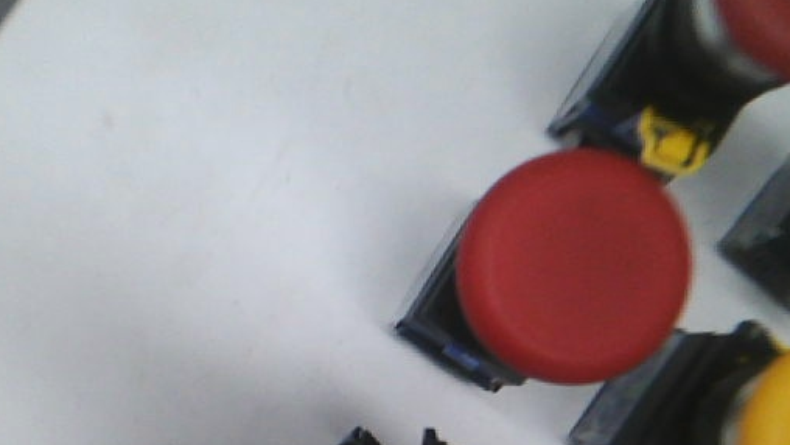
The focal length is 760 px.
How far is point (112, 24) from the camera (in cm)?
20.0
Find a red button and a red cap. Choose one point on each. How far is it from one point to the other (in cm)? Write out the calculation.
Red button: at (762, 21), depth ≈ 12.6 cm
Red cap: at (573, 255), depth ≈ 12.5 cm
Difference across the image ≈ 4.9 cm
Depth difference = 12.6 - 12.5 = 0.1 cm
Total distance = sqrt(difference across the image^2 + depth difference^2) = sqrt(4.9^2 + 0.1^2) = 4.9 cm
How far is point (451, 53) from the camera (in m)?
0.203
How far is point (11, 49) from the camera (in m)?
0.199
